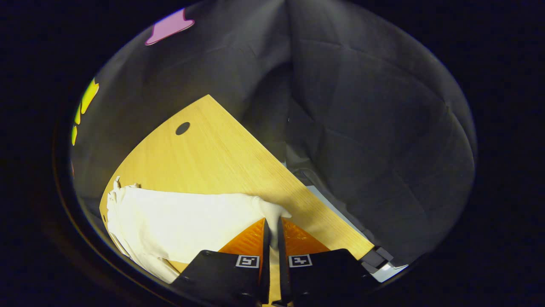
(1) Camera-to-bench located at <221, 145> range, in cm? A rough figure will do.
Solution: The range from the camera to the bench located at <221, 145> is 27 cm.
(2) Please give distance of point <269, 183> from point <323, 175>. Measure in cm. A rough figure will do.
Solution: Point <323, 175> lies at a distance from point <269, 183> of about 54 cm.
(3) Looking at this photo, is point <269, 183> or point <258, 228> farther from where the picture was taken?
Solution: Given point <269, 183> and point <258, 228>, the farther one from the lens is point <269, 183>.
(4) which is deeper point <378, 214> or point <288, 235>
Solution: Out of point <378, 214> and point <288, 235>, the one further from the camera is point <378, 214>.
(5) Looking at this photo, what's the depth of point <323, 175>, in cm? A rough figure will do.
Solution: Looking through the camera, point <323, 175> is about 67 cm away.
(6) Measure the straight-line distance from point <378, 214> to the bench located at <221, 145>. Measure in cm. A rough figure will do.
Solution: The distance from point <378, 214> to the bench located at <221, 145> is 71 cm.
